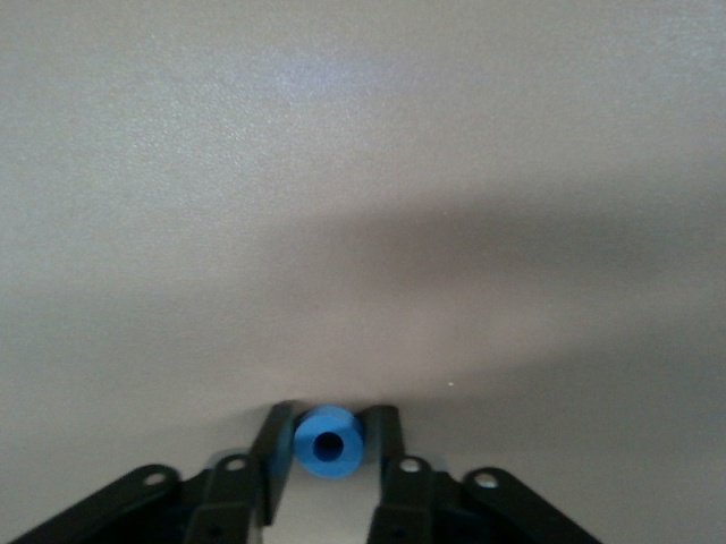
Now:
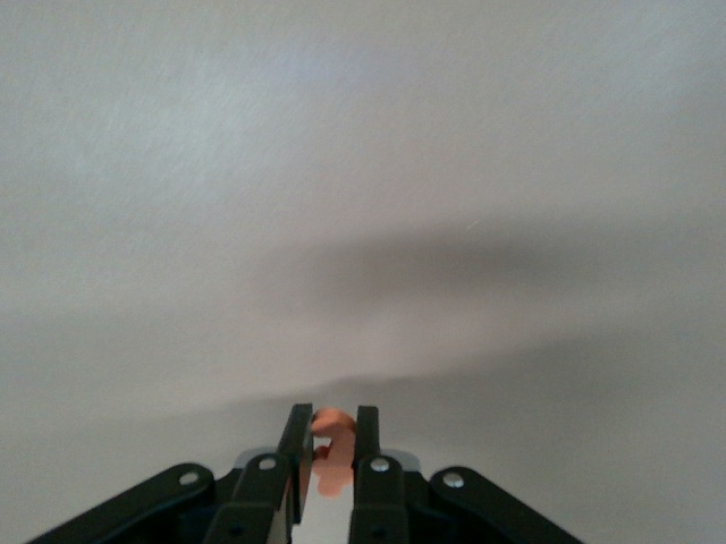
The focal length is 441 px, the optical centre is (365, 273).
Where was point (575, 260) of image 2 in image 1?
[584, 420]
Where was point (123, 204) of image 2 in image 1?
[57, 357]
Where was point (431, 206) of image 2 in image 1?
[403, 361]
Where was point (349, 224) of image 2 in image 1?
[307, 381]
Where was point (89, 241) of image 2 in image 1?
[24, 396]
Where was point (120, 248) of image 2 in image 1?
[58, 403]
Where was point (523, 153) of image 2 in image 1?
[514, 298]
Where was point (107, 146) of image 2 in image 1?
[35, 296]
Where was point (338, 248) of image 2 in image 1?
[296, 406]
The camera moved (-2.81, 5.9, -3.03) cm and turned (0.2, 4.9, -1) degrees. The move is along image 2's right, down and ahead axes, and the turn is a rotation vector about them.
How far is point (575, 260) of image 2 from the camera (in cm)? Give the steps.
In image 1: (584, 420)
Lens distortion: small
Corrected for the turn = (584, 420) rotated by (-0.2, -4.9, 1) degrees = (537, 420)
Shift in y = 420 - 260 = 160 px
Pixels from centre = 420 - 273 = 147 px
Depth = (focal length * move down - pixels from centre * move ahead) / shift = (441 * 5.9 - 147 * (-3.03)) / 160 = (2601.9 - (-445.41)) / 160 = 3047.31 / 160 = 19.0 cm
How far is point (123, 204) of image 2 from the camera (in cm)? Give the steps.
In image 1: (57, 357)
Lens distortion: small
Corrected for the turn = (57, 357) rotated by (-0.2, -4.9, 1) degrees = (-5, 358)
Shift in y = 358 - 204 = 154 px
Pixels from centre = 358 - 273 = 85 px
Depth = (focal length * move down - pixels from centre * move ahead) / shift = (441 * 5.9 - 85 * (-3.03)) / 154 = (2601.9 - (-257.55)) / 154 = 2859.45 / 154 = 18.6 cm
